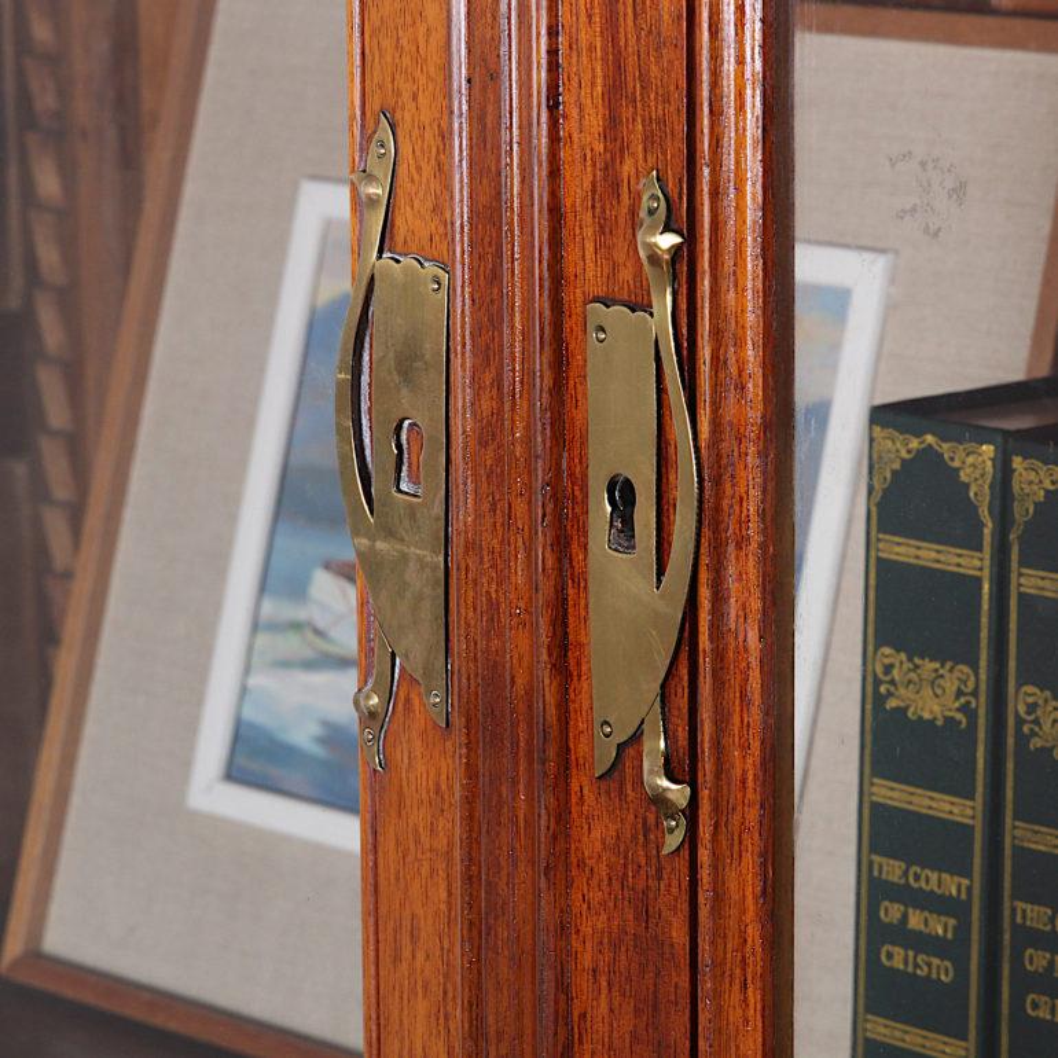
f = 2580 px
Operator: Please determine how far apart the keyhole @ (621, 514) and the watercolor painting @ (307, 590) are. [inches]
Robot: Estimated: 5.2 inches.
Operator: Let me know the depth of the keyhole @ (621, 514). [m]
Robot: Roughly 0.727 metres.
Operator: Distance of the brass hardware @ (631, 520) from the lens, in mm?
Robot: It's about 726 millimetres away.
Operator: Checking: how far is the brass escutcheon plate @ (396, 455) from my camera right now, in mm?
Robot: 763 millimetres or so.
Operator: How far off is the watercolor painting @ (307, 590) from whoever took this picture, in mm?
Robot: Looks like 815 millimetres.
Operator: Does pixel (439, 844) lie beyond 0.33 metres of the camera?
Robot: Yes
